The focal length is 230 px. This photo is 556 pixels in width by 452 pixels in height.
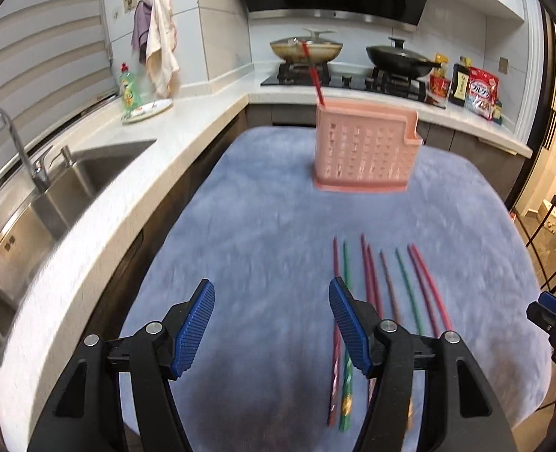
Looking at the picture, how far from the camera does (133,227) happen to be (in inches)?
11.79

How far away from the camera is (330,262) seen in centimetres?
29.2

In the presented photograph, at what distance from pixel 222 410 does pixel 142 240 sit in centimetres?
27.5

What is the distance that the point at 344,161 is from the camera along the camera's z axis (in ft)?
1.160

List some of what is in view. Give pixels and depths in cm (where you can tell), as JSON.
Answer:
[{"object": "pink perforated utensil caddy", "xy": [365, 150], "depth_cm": 33.4}, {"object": "steel sink", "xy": [44, 198]}]

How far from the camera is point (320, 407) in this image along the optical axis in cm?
17.2

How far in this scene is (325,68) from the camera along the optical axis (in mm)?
840

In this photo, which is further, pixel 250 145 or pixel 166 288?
pixel 250 145

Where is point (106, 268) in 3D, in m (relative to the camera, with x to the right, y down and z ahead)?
(-0.230, 0.059, 0.245)

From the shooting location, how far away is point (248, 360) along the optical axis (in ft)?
0.687

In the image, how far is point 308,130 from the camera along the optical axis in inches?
22.75

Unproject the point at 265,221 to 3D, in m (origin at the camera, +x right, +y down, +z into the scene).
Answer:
(-0.018, -0.007, 0.346)

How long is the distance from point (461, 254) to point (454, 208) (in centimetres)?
11.9

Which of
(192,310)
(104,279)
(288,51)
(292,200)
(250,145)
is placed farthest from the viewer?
(288,51)

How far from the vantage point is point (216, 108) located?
598 millimetres

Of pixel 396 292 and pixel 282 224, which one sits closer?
pixel 396 292

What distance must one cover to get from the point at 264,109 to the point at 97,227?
679 millimetres
